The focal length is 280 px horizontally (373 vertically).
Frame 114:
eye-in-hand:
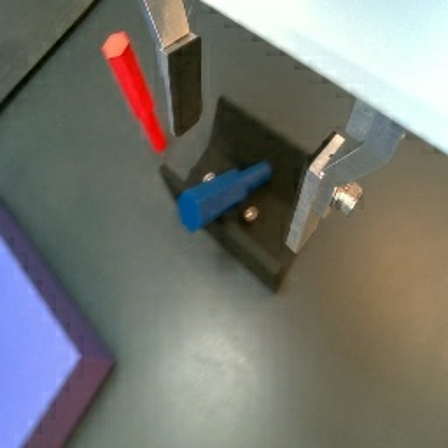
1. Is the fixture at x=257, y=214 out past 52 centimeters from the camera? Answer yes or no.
no
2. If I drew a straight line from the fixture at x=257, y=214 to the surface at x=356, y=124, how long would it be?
approx. 16.0 centimeters
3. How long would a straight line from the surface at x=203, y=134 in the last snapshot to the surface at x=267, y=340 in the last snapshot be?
approx. 17.5 centimeters
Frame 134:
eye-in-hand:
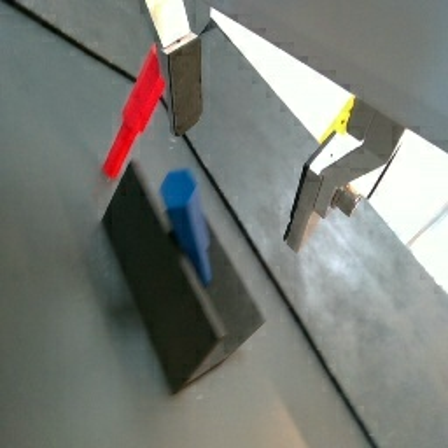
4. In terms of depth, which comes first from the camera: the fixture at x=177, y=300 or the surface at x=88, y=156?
the fixture at x=177, y=300
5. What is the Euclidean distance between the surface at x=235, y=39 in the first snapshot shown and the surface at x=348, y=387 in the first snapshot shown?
approx. 30.7 centimeters
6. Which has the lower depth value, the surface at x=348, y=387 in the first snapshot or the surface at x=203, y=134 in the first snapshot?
the surface at x=348, y=387 in the first snapshot
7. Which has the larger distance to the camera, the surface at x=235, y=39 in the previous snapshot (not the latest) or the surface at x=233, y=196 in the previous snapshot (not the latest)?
the surface at x=235, y=39 in the previous snapshot (not the latest)
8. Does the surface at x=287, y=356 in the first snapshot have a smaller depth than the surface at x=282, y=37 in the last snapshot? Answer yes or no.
no
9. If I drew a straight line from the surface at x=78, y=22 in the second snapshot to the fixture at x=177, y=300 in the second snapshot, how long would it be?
approx. 37.7 centimeters
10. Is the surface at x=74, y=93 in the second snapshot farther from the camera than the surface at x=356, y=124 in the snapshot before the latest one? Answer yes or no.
yes
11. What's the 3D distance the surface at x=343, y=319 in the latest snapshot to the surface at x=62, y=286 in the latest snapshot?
approx. 33.4 centimeters
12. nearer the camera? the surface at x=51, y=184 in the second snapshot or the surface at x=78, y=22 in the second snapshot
the surface at x=51, y=184 in the second snapshot
